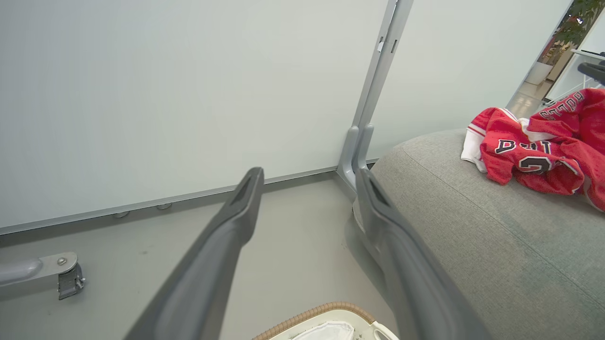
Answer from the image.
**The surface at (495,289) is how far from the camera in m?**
0.32

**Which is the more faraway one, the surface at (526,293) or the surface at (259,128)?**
surface at (259,128)

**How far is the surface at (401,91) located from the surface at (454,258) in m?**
0.56

